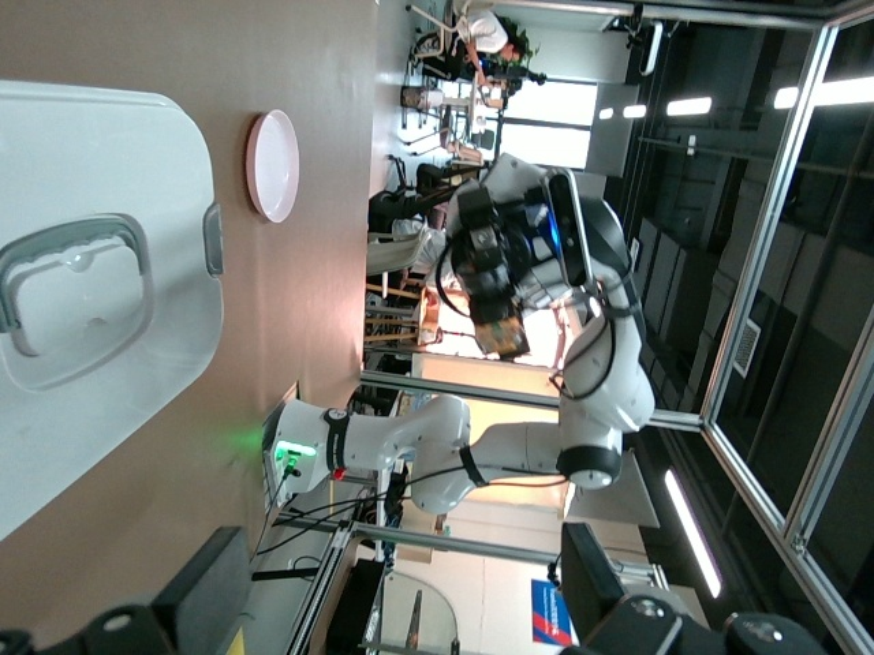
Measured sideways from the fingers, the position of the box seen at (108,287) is 20.8cm left.
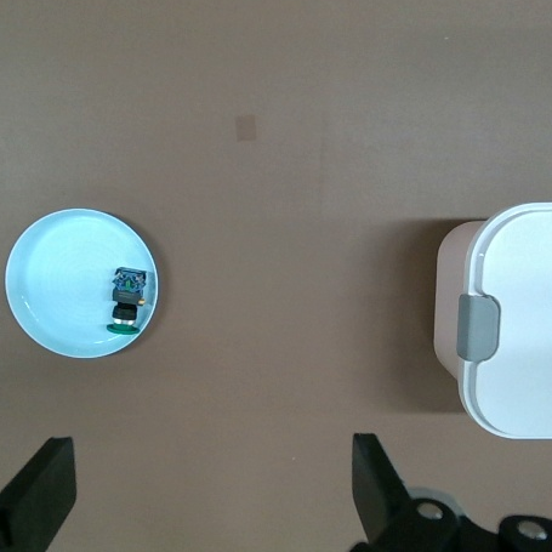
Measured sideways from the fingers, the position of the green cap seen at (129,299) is 13.0cm left.
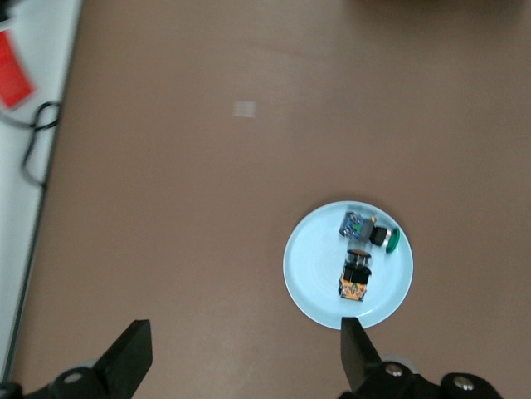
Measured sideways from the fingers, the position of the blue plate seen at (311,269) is 7.3cm right.
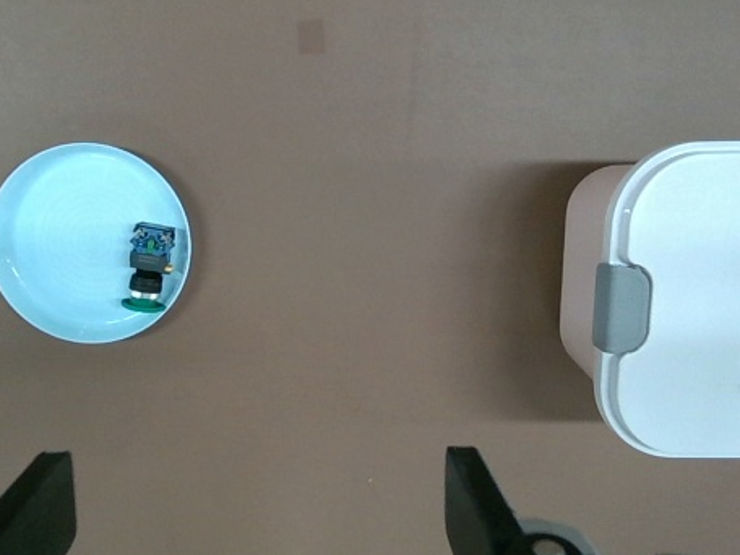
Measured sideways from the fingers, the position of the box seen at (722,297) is 30.7cm right.
